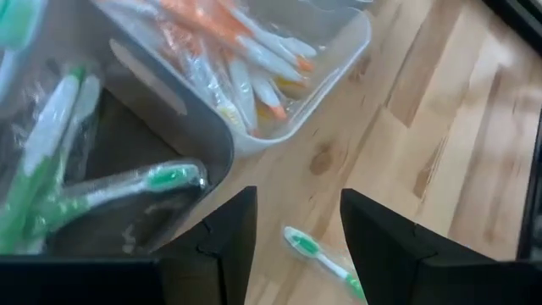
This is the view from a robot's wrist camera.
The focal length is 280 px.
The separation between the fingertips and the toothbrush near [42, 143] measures 5.9 inches.
